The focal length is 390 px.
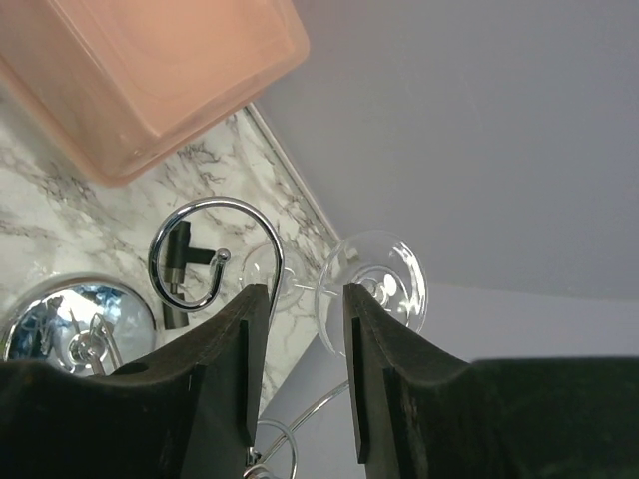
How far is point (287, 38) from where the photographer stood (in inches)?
12.83

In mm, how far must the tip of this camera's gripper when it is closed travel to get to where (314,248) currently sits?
494

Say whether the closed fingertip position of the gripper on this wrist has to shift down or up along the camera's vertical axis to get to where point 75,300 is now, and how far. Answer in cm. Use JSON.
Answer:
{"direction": "down", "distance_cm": 4.0}

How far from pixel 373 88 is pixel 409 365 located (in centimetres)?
41.3

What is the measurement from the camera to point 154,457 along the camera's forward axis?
2.22 inches

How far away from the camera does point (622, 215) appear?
379mm

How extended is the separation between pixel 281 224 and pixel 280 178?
0.069 metres

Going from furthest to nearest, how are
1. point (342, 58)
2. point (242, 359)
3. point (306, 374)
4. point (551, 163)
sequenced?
point (306, 374), point (342, 58), point (551, 163), point (242, 359)

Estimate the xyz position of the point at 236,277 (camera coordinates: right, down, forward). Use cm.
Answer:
(-11.9, 5.0, 54.1)

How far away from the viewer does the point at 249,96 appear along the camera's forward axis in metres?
0.315

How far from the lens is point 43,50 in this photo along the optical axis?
9.56 inches

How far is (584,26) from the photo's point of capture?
29.3cm

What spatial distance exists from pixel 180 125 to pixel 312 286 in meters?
0.411

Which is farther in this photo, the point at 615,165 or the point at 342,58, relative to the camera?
the point at 342,58

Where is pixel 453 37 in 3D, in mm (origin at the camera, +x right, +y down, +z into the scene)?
(118, -184, 349)

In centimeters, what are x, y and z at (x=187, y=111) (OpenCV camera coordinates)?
(-9.2, -8.9, 26.7)

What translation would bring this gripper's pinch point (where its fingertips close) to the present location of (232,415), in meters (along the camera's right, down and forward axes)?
(-0.014, 0.020, -0.060)

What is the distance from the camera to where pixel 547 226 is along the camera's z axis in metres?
0.437

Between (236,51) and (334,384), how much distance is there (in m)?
0.466

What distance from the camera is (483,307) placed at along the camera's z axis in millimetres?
549

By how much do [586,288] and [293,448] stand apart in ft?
1.375

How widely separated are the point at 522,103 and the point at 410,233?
255 mm

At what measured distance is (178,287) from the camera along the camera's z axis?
1.553 ft

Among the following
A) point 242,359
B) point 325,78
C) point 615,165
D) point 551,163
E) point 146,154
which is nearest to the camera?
point 242,359

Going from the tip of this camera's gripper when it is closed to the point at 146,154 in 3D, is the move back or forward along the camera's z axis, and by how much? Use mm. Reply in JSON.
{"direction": "forward", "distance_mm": 119}

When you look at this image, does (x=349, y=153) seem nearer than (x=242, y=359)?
No

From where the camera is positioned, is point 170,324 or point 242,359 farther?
point 170,324
